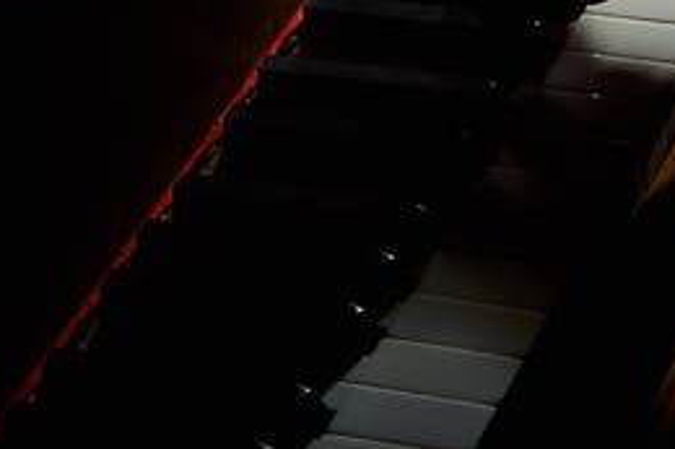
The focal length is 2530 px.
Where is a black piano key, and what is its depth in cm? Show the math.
Location: (421, 32)
Edge pixels: (299, 19), (551, 40)
Apparent span = √((551 - 299)² + (40 - 19)²) = 253 px
Real span ≈ 8.7 cm
Depth = focal length · real span / apparent span = 2530 · 8.7 / 253 = 87.0 cm
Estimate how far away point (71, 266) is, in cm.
79.9
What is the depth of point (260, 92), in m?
0.86
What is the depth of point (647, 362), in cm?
78.0
